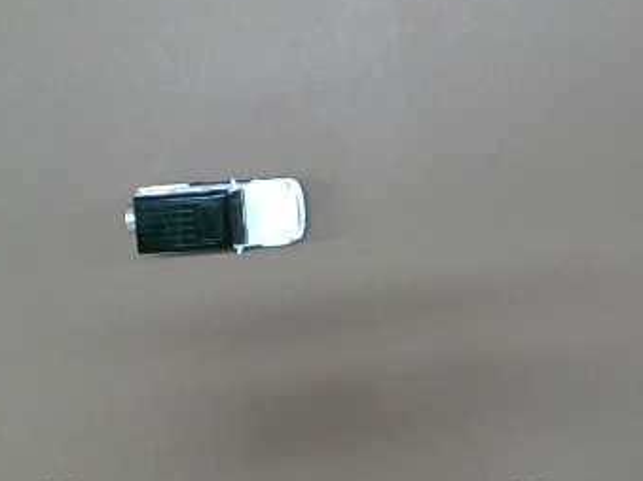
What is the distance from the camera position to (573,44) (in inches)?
21.75

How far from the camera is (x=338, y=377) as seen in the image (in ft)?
1.973

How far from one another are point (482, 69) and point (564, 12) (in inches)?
2.95

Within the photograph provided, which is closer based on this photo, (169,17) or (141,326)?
(169,17)

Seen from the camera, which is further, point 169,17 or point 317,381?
point 317,381

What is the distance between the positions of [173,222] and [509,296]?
0.268 m

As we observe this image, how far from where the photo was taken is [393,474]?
612mm

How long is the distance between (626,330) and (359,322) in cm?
21.6

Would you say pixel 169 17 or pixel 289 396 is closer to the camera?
pixel 169 17

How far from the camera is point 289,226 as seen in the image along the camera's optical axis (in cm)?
55.9

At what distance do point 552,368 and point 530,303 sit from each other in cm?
5.7

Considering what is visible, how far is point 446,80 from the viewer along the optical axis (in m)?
0.561

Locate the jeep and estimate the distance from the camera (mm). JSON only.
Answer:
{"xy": [219, 216], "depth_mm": 543}

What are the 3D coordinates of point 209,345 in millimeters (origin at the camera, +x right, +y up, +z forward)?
(-90, -85, 602)

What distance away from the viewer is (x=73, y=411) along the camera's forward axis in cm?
61.5

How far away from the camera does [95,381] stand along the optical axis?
61.0 centimetres

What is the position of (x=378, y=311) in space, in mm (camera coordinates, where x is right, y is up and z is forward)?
(46, -57, 592)

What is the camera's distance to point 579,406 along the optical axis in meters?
0.596
